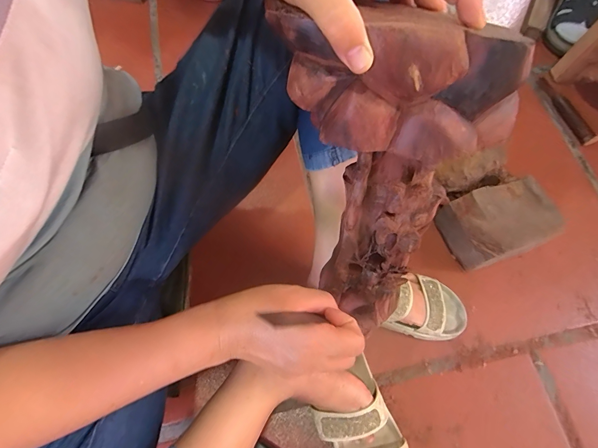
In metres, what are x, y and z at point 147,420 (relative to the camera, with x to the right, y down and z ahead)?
(-0.150, 0.195, 0.329)

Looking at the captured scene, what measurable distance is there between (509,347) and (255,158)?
1.529 feet

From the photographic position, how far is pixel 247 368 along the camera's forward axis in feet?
1.195

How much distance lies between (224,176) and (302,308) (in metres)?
0.180

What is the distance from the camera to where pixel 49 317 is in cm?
26.6

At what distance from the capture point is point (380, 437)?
1.419 ft

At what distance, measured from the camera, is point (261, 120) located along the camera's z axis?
35.0 centimetres

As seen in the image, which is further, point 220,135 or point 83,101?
point 220,135

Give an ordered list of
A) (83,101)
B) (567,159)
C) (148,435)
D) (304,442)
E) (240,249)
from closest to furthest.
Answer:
(83,101), (148,435), (304,442), (240,249), (567,159)

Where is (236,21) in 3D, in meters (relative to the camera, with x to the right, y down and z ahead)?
(-0.057, -0.185, 0.303)

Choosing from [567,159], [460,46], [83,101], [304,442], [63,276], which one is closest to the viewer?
[460,46]

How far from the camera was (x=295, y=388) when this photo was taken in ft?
1.236

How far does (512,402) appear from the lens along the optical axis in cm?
47.5

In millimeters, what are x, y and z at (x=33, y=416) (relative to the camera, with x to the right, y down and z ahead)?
(-171, 125, 215)

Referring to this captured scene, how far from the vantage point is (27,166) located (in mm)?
193

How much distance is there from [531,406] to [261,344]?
44.8 centimetres

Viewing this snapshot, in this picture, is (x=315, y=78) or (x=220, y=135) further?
(x=220, y=135)

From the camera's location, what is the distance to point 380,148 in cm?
23.9

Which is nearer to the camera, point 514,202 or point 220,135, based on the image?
point 220,135

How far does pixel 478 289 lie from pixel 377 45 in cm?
47.0

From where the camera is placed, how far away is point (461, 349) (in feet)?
1.641

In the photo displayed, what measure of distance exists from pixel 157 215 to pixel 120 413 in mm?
191
